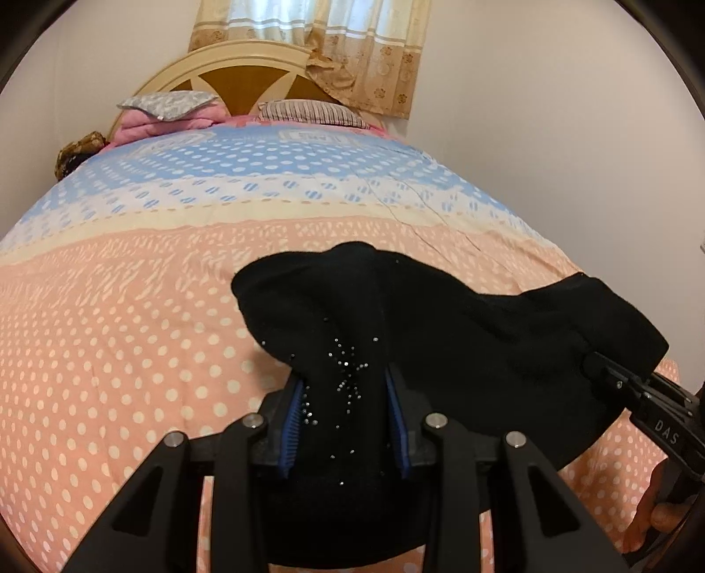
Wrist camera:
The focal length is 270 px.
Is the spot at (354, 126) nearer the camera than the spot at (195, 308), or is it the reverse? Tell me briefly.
Going with the spot at (195, 308).
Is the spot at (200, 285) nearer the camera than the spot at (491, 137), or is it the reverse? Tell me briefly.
Going with the spot at (200, 285).
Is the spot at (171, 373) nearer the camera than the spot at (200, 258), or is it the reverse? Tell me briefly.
Going with the spot at (171, 373).
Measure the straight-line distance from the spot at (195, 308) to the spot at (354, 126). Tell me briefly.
Roughly 144.0 centimeters in a straight line.
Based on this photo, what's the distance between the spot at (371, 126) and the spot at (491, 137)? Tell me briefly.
Straight line: 80.5 centimeters.
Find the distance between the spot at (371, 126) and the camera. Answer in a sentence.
The spot at (371, 126) sits about 140.2 centimeters away.
